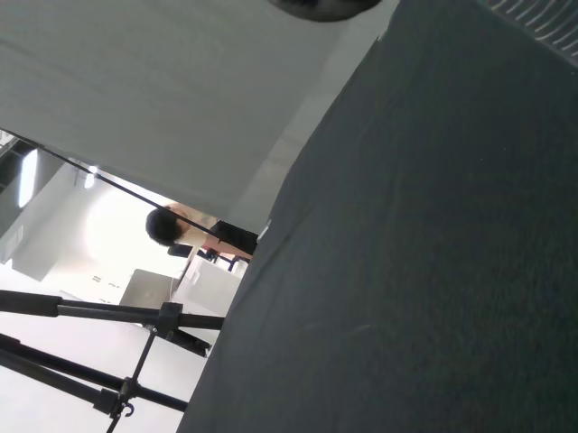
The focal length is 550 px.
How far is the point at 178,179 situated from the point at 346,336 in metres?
2.208

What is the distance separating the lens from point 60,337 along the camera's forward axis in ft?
7.494

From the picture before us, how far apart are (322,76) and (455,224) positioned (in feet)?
5.688

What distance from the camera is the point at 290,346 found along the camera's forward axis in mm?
383

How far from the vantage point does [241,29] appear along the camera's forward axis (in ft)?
5.844

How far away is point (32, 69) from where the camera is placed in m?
2.005

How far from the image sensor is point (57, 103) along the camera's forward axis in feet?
7.008

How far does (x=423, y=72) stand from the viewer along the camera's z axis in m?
0.424

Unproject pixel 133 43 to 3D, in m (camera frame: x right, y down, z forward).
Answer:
(-0.530, -0.585, 1.865)

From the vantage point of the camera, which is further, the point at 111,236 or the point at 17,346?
the point at 111,236

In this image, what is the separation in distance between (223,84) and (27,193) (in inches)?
262.03

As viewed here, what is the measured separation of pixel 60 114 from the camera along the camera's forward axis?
2.185 metres

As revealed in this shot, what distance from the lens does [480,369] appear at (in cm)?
16.9

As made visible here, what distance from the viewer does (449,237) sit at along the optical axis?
9.29 inches

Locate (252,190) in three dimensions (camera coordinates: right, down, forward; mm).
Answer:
(-172, -118, 2428)

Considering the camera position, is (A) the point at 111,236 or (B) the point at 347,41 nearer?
(B) the point at 347,41

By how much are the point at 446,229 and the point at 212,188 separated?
2.250 metres

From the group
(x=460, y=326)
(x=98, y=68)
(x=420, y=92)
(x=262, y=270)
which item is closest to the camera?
(x=460, y=326)

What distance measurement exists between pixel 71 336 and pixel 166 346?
452mm

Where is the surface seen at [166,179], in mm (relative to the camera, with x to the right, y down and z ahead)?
(-550, -166, 2438)

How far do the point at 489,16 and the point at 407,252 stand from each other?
0.168 m

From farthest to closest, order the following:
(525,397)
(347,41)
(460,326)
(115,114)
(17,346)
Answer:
(115,114), (347,41), (17,346), (460,326), (525,397)

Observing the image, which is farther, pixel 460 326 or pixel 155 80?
pixel 155 80
